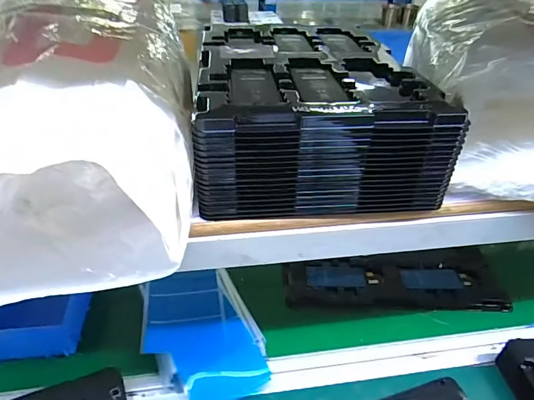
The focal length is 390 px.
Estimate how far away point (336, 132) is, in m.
0.412
